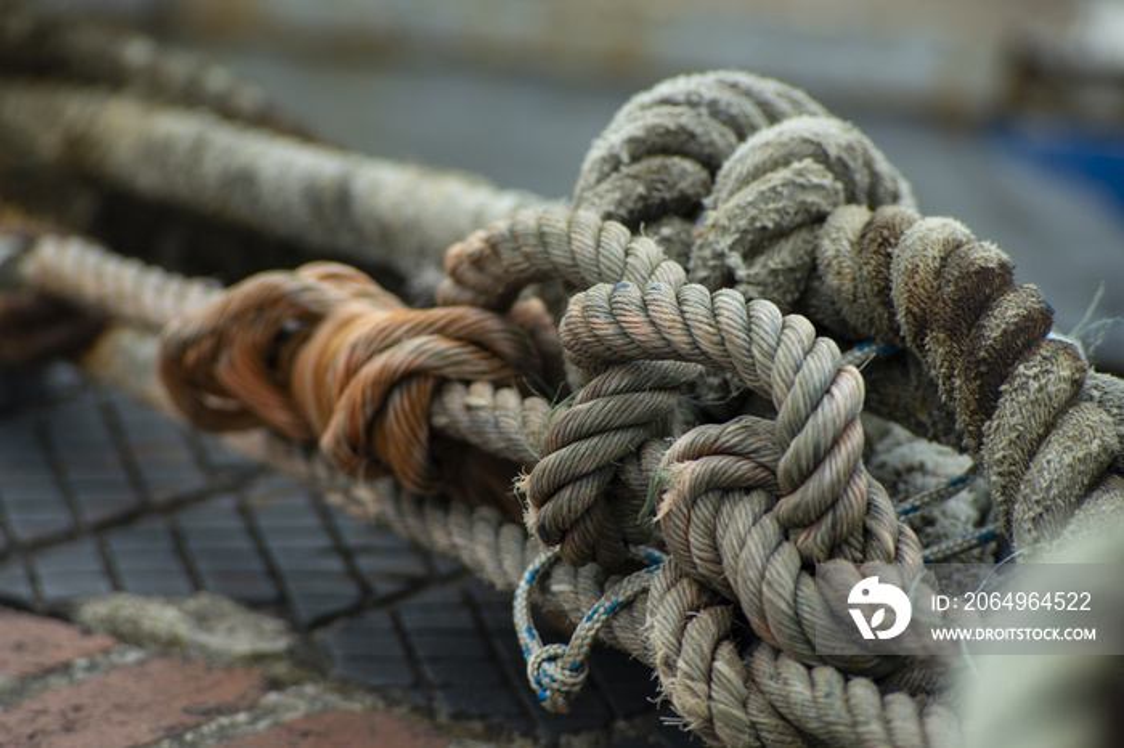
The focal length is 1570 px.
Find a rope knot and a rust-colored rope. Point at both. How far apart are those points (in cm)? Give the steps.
Rope knot: at (572, 658), depth ≈ 86.4 cm
Rust-colored rope: at (342, 373), depth ≈ 97.3 cm
Offset across the image ≈ 21.2 cm
Depth offset = 97.3 - 86.4 = 10.9 cm
Total distance = √(offset across the image² + depth offset²) = √(21.2² + 10.9²) = 23.8 cm
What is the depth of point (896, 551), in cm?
77.6
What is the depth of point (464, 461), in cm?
99.3
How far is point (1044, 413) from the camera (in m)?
0.817
